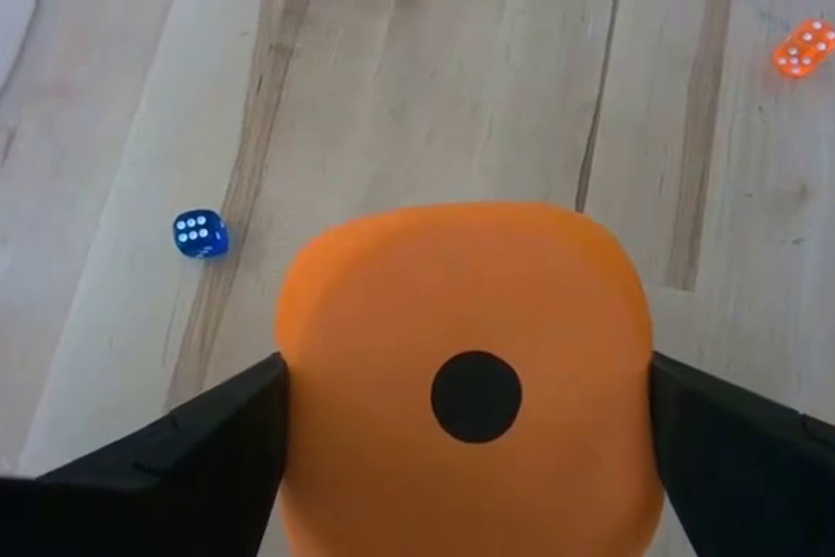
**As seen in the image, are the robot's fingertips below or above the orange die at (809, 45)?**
below

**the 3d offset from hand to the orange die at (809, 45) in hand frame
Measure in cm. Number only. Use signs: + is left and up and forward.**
[-13.1, +7.5, +10.5]

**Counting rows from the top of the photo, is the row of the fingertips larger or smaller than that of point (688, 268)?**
larger

